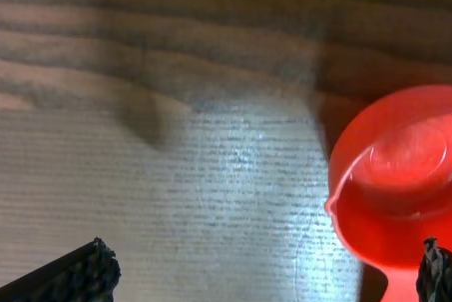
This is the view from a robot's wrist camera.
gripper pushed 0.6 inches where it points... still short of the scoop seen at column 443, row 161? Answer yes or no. yes
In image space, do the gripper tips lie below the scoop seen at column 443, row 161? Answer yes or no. yes
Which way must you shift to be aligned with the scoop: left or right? right
